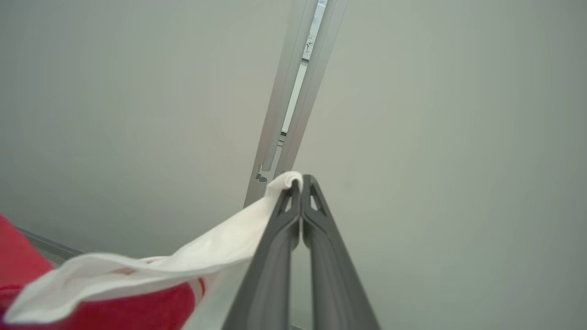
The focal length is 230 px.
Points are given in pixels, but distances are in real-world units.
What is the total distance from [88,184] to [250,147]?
422 millimetres

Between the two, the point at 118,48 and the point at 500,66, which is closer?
the point at 500,66

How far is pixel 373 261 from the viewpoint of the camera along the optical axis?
53.7 centimetres

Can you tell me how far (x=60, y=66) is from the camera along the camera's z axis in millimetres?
456

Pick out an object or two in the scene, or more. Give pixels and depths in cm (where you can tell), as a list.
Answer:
- garment (220, 248)
- metal rail (293, 100): 45.2 cm

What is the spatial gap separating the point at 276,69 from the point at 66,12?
45.0 centimetres

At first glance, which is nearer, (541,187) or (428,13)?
(428,13)

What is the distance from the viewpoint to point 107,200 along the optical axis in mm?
546

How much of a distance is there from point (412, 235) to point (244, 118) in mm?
454

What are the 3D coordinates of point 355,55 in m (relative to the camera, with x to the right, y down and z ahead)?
(0.115, -0.201, 0.416)

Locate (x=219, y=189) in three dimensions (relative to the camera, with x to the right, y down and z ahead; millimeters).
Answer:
(-170, 58, 516)

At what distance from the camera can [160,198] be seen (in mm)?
532

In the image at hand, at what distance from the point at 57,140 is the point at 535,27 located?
1.013 meters

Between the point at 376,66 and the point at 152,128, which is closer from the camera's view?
the point at 376,66

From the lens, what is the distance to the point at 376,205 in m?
0.495

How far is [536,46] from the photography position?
38.0cm

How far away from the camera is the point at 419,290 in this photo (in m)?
0.549

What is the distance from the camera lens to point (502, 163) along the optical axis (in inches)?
17.49
